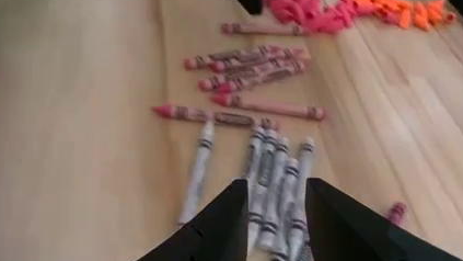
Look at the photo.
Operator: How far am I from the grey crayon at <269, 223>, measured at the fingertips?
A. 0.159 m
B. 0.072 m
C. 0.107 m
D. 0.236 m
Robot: C. 0.107 m
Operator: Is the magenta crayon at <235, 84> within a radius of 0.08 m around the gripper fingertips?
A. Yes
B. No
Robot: B. No
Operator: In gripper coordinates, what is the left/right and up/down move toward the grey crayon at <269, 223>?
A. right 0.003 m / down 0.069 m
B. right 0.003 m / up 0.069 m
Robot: A. right 0.003 m / down 0.069 m
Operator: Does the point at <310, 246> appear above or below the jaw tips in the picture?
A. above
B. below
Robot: B. below
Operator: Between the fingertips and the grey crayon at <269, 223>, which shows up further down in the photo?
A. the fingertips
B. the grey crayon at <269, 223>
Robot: B. the grey crayon at <269, 223>
